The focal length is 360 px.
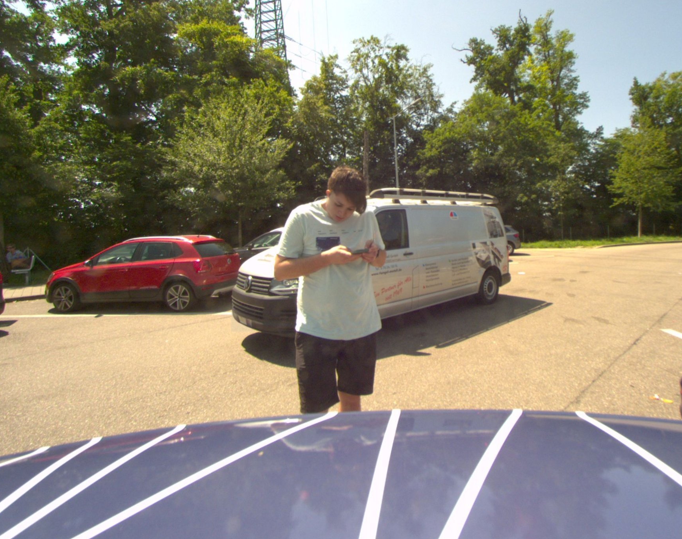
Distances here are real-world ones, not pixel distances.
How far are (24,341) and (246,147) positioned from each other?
14138 millimetres

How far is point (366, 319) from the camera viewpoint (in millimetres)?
1980

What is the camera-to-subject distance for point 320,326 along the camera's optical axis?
192cm

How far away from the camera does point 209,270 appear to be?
7.66m

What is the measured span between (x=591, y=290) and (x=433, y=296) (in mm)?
5057

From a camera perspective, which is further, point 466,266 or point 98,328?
point 98,328

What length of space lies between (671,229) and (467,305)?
43564 millimetres

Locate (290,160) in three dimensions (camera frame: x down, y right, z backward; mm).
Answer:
(-7381, -3130, -24293)

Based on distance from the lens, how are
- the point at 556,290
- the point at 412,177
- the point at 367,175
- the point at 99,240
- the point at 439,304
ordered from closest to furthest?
the point at 439,304 → the point at 556,290 → the point at 99,240 → the point at 367,175 → the point at 412,177

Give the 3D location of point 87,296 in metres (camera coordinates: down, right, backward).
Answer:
(0.47, -4.81, -8.00)

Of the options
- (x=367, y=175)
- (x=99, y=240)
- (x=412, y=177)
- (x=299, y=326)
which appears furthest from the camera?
(x=412, y=177)

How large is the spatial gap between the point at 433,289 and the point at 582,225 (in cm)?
3577

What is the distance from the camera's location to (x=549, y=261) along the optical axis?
546 inches

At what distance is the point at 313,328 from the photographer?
1909 mm

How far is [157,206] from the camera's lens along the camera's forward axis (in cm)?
2195

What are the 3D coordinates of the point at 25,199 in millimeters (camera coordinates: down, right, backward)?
(-2476, -10498, -13902)

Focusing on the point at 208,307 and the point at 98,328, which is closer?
the point at 98,328

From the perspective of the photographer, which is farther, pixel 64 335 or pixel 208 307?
pixel 208 307

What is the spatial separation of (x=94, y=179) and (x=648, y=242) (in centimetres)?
3335

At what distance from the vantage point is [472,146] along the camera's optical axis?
27.6 m

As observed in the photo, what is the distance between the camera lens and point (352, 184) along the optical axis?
24679mm

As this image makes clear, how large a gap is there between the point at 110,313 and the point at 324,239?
8.33 m

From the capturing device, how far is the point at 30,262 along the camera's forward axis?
40.4ft
